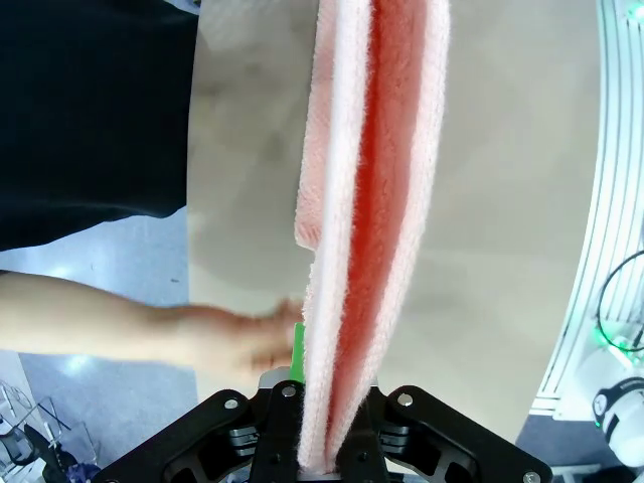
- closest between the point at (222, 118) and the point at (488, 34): point at (488, 34)
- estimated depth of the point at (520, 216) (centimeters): 44
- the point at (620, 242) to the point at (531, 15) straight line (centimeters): 44
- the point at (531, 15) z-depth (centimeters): 36
